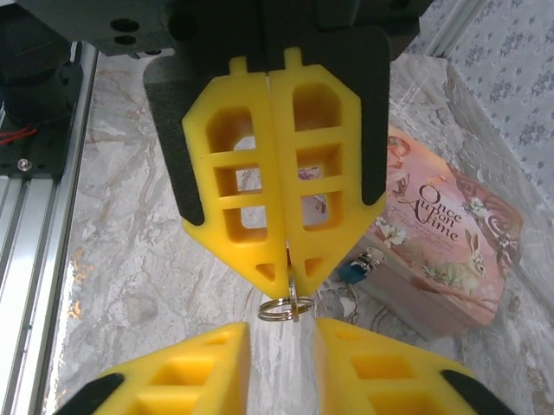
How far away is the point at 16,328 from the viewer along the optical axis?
0.296m

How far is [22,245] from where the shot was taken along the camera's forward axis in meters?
0.336

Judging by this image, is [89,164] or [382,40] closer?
[382,40]

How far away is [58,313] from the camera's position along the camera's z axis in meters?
0.311

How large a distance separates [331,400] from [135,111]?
0.479 metres

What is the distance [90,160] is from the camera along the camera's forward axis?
1.328ft

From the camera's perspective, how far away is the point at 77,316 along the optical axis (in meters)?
0.312

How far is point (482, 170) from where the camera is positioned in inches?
22.67

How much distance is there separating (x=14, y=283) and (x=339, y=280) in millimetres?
332

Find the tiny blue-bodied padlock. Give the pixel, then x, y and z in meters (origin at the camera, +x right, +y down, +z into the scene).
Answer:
(353,271), at (0.082, 0.070, 0.368)

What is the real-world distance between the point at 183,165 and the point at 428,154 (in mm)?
412

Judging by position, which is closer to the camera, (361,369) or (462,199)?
(361,369)

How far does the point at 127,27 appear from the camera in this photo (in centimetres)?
8.2

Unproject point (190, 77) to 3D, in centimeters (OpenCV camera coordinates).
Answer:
(-1.9, -2.8, 7.2)

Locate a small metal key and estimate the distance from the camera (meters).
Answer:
(292, 293), 0.093 meters

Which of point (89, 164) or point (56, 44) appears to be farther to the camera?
point (89, 164)

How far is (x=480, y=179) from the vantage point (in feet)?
1.842

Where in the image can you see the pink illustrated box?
[445,239]

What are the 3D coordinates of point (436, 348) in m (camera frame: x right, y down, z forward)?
(0.178, 0.159, 0.377)

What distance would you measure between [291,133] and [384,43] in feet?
0.088
